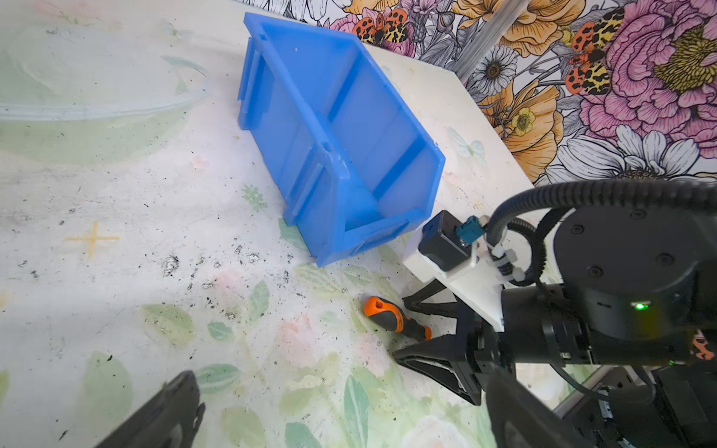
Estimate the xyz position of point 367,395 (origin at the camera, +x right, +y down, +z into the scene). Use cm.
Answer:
(0.8, 14.7, 27.2)

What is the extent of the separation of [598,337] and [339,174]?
0.690ft

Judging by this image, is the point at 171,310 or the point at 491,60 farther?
the point at 491,60

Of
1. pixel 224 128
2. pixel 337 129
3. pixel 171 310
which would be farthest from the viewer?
pixel 337 129

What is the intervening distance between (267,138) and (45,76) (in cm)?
21.6

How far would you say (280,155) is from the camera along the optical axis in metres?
0.314

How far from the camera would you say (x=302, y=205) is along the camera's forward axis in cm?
28.5

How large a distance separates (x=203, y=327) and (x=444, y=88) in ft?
2.415

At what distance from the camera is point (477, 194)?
560 mm

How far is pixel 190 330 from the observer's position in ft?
0.750

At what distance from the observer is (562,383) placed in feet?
1.345

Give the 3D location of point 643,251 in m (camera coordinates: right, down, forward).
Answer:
(0.142, 0.013, 0.153)

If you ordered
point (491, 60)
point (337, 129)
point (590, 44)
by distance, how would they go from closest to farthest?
point (337, 129)
point (590, 44)
point (491, 60)

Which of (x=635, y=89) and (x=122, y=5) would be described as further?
(x=635, y=89)

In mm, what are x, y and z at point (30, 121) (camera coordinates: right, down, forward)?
(-291, -85, 246)

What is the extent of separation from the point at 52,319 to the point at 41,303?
0.044ft

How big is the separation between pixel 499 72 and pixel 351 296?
78.9cm

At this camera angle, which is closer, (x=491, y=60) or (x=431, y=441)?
(x=431, y=441)

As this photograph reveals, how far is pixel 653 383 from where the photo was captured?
0.360 meters

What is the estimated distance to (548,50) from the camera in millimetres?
722

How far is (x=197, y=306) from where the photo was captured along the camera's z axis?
239 mm

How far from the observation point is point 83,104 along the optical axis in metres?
0.277

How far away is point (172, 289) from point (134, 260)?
38mm
